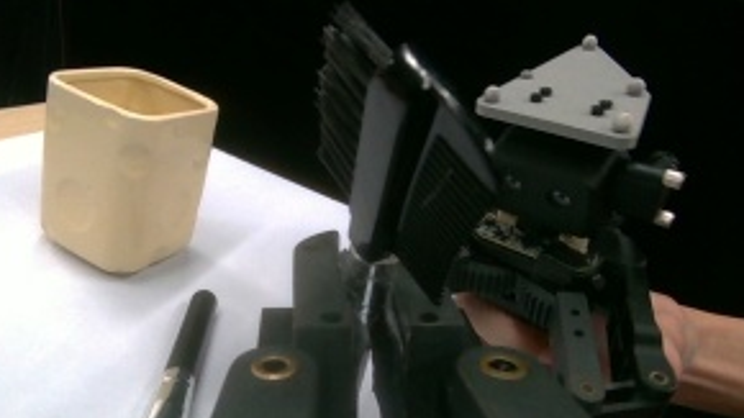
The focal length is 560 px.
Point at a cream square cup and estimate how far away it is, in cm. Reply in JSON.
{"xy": [126, 167], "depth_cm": 31.1}
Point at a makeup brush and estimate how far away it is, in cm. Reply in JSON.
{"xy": [180, 365], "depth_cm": 27.9}
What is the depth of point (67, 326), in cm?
30.3
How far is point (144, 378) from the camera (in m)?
0.287
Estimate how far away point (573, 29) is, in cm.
91.3
